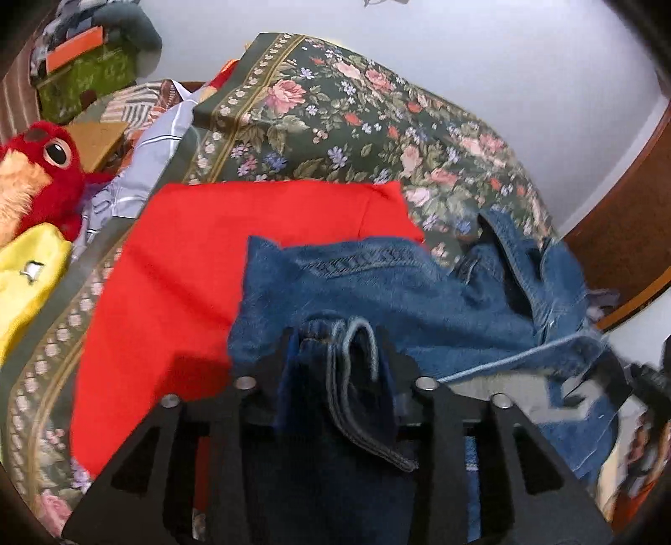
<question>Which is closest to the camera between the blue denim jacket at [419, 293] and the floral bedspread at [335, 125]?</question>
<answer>blue denim jacket</answer>
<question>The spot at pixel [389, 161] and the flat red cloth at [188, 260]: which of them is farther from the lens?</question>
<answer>spot at pixel [389, 161]</answer>
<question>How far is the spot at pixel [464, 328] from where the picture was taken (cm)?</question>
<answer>13.1</answer>
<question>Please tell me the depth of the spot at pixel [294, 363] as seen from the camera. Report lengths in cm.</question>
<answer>9.2</answer>
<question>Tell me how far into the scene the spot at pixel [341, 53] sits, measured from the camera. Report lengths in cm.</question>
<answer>27.7</answer>
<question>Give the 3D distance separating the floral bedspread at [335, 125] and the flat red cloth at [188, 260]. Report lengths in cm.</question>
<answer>20.0</answer>
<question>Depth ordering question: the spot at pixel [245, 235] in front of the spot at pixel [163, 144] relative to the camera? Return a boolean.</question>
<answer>True</answer>
